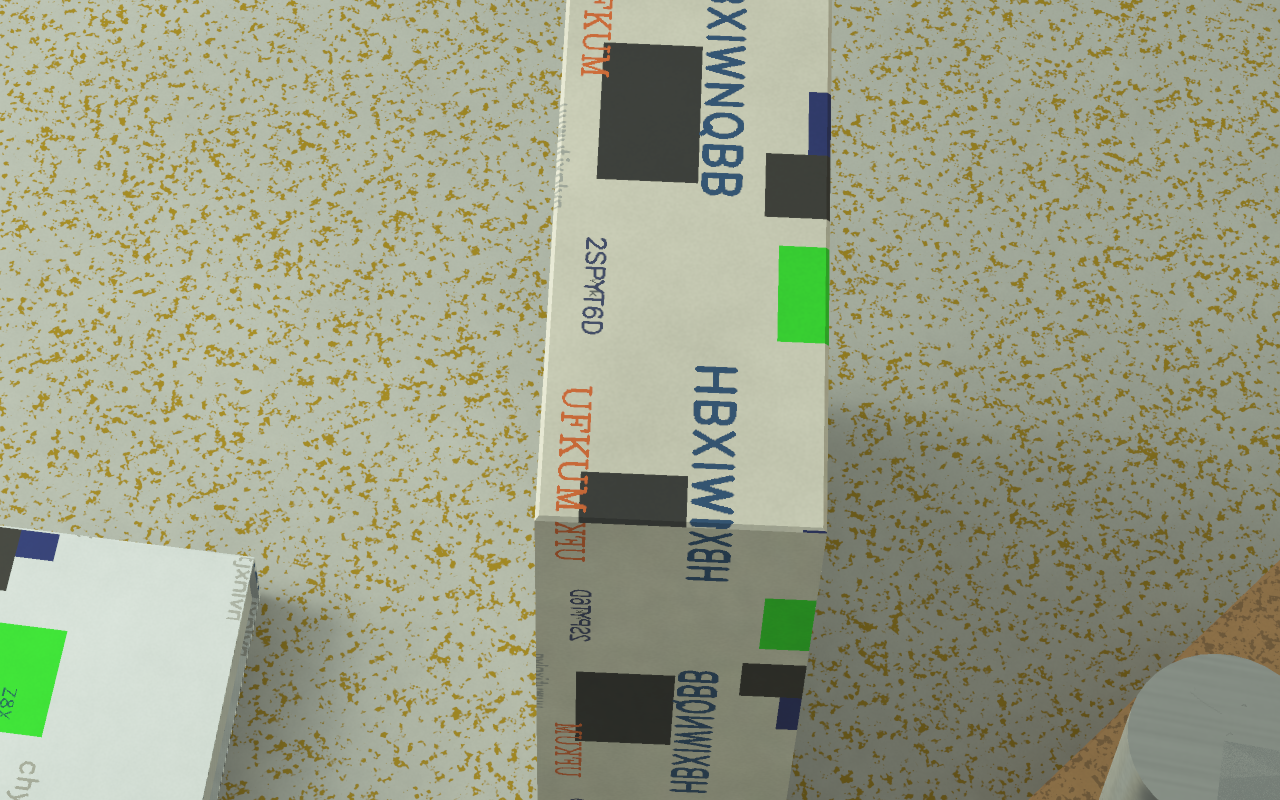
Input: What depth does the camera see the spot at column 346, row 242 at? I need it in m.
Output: 1.005 m.
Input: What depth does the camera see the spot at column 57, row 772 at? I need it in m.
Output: 0.888 m.
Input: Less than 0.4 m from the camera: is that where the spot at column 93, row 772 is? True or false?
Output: False.
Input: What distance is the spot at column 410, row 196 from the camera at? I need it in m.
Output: 1.015 m.
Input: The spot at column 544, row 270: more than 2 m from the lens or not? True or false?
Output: False.
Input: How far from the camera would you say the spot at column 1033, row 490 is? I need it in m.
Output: 0.967 m.
